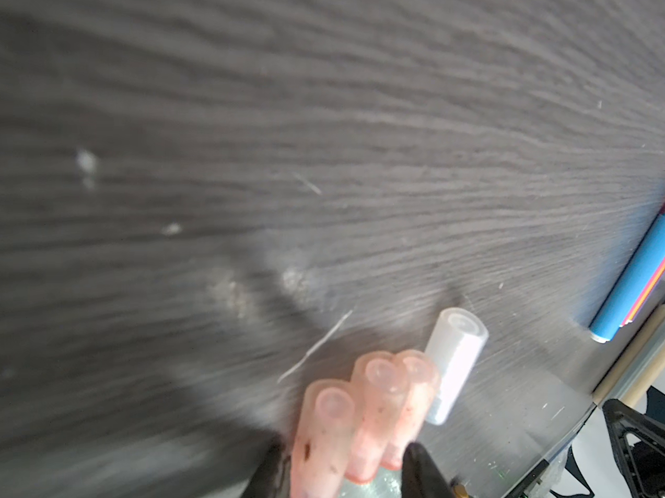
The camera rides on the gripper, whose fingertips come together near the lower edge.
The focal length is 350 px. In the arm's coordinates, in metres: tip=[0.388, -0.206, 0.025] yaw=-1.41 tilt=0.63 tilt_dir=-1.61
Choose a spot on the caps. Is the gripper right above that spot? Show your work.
Caps: at (371, 401)
Where the gripper would land: (340, 468)
Gap right in the image ≈ 0.012 m
Gap up in the image ≈ 0.016 m
Image right, in the arm's axes = (cos(yaw), sin(yaw)) = (cos(-1.41), sin(-1.41)) = (0.160, -0.987)
Image up, in the arm's axes = (-sin(yaw), cos(yaw)) = (0.987, 0.160)
Move = gap right × image right + gap up × image up = 0.012 × (0.160, -0.987) + 0.016 × (0.987, 0.160) = (0.018, -0.009) m
Goal = tip + move = (0.388, -0.206) + (0.018, -0.009) = (0.406, -0.215) m
Distance to move = √(0.018² + (-0.009)²) = 0.02012 m
Lined up (within 0.02 m)? 0.02012 ≥ 0.02, so no
